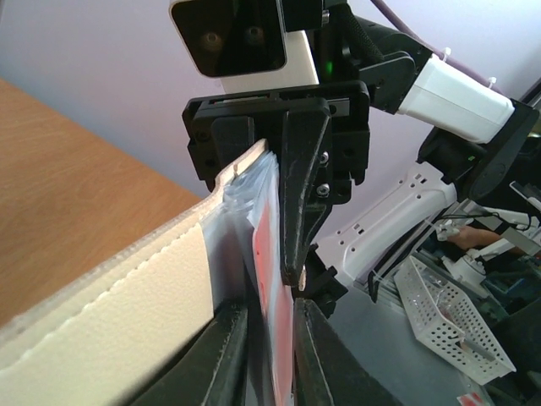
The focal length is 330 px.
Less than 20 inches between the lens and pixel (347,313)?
no
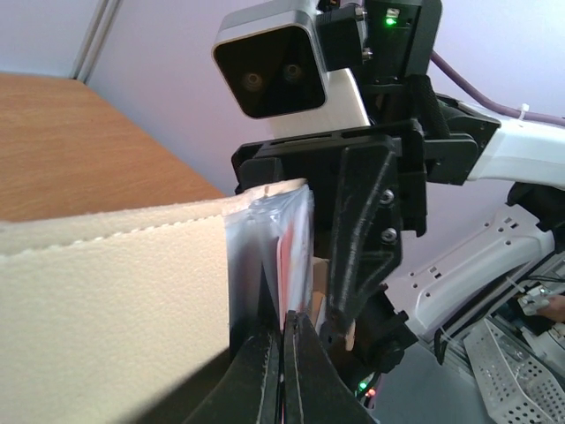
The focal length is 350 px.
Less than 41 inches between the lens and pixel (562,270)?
yes
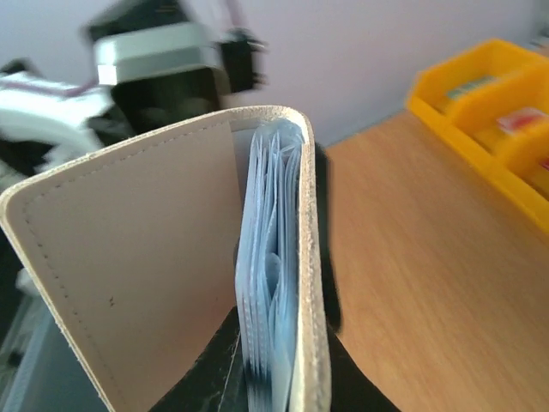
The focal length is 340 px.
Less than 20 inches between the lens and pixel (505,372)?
yes
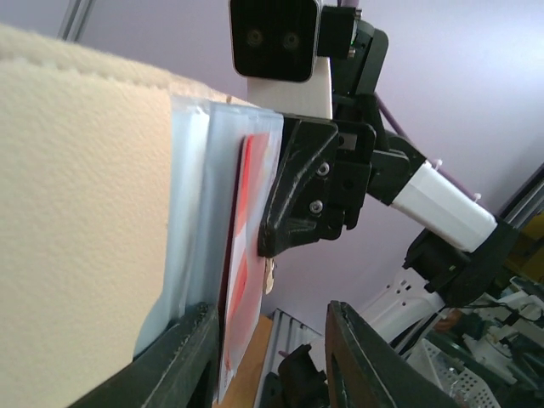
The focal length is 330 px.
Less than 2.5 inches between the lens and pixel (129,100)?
yes
